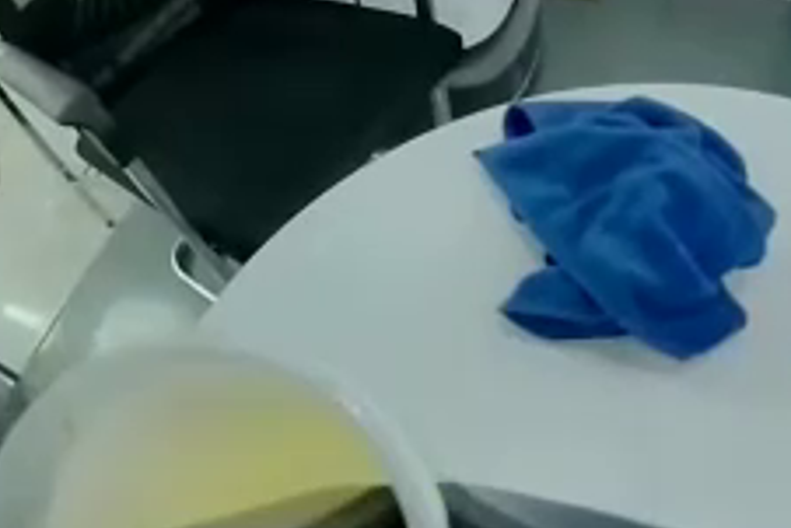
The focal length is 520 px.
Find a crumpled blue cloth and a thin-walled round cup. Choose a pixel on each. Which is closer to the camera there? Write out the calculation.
Crumpled blue cloth: pixel (631, 218), depth ≈ 19.6 cm
Thin-walled round cup: pixel (197, 487), depth ≈ 12.5 cm
Compare the depths: 12.5 < 19.6
Answer: thin-walled round cup
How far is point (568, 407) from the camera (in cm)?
19.3
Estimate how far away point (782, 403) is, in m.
0.175
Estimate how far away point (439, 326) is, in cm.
22.5
